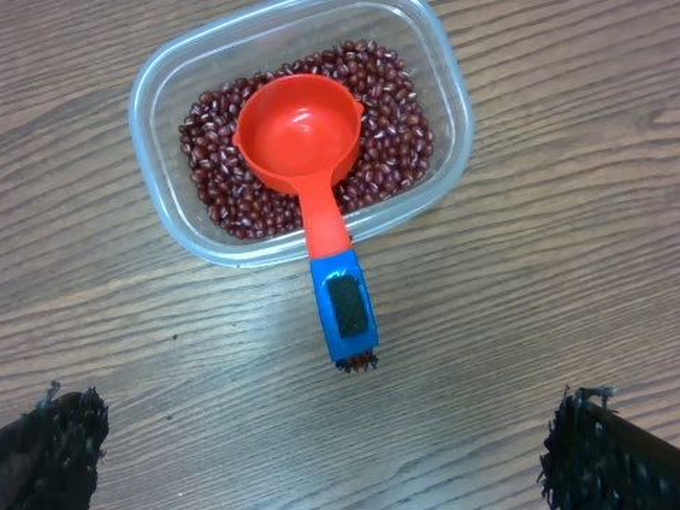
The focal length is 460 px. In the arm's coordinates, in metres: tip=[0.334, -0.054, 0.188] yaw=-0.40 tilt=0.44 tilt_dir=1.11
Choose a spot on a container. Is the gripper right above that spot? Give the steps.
Container: at (281, 30)
Going straight down, the gripper lands at: (325, 337)
Error right in the image: about -0.023 m
Error up in the image: about 0.148 m
Image right, in the arm's axes = (cos(yaw), sin(yaw)) = (cos(-0.40), sin(-0.40)) = (0.921, -0.389)
Image up, in the arm's axes = (-sin(yaw), cos(yaw)) = (0.389, 0.921)
Move = error right * image right + error up * image up = -0.023 * (0.921, -0.389) + 0.148 * (0.389, 0.921) = (0.036, 0.145) m
Target = tip + move = (0.334, -0.054) + (0.036, 0.145) = (0.370, 0.091) m
Distance to move = sqrt(0.036^2 + 0.145^2) = 0.149 m
Lined up (within 0.02 m)? 0.149 >= 0.02, so no
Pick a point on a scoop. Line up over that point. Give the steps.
Scoop: at (299, 119)
Going straight down, the gripper lands at: (325, 337)
Error right in the image: about -0.015 m
Error up in the image: about 0.112 m
Image right, in the arm's axes = (cos(yaw), sin(yaw)) = (cos(-0.40), sin(-0.40)) = (0.921, -0.389)
Image up, in the arm's axes = (-sin(yaw), cos(yaw)) = (0.389, 0.921)
Move = error right * image right + error up * image up = -0.015 * (0.921, -0.389) + 0.112 * (0.389, 0.921) = (0.030, 0.109) m
Target = tip + move = (0.334, -0.054) + (0.030, 0.109) = (0.364, 0.055) m
Distance to move = sqrt(0.030^2 + 0.109^2) = 0.113 m
Lined up to begin with (within 0.02 m)? 0.113 >= 0.02, so no
